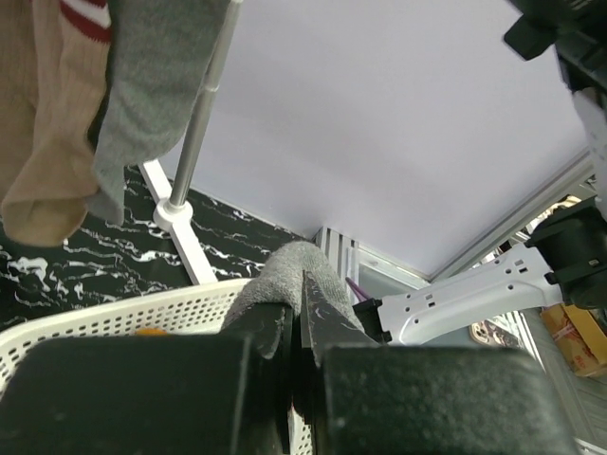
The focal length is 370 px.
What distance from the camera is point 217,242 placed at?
62.6cm

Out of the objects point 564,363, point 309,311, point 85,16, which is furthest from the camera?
point 564,363

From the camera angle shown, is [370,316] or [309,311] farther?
[370,316]

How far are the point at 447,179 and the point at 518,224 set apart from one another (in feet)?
0.55

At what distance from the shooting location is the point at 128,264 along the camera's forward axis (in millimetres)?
523

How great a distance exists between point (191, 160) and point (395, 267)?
50.4 centimetres

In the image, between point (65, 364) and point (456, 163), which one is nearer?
point (65, 364)

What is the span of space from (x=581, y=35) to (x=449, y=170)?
47.2 centimetres

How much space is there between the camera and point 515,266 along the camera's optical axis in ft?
1.32

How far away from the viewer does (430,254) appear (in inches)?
32.14

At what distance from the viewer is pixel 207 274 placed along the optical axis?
0.55 metres

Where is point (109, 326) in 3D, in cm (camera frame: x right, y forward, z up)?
(-21.3, 40.0, -10.4)

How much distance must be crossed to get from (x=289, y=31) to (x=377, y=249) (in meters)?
0.47

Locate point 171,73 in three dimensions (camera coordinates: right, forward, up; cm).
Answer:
(-8.0, 21.8, 9.4)

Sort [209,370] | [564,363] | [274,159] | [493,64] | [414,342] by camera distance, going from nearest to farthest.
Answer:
[209,370] → [414,342] → [493,64] → [274,159] → [564,363]

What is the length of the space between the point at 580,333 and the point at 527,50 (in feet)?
9.38

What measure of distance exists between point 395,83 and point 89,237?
20.14 inches

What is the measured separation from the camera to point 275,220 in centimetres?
79.6

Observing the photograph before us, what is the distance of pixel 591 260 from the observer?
0.37m

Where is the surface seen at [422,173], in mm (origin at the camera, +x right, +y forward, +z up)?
(217, 679, 105)

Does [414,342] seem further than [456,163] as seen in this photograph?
No

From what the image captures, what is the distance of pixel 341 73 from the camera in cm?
57.6

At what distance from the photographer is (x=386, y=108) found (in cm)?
60.5
